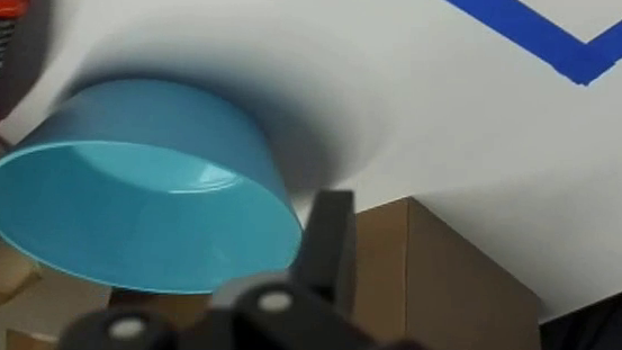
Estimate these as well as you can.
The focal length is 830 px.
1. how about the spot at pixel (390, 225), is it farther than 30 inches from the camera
No
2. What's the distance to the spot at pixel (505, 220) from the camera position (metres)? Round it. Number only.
0.59
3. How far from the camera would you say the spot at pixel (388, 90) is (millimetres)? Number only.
471
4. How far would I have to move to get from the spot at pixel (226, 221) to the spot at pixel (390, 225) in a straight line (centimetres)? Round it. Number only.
11
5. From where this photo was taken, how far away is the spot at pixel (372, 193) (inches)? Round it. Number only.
23
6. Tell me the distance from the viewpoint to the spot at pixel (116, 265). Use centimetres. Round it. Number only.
56
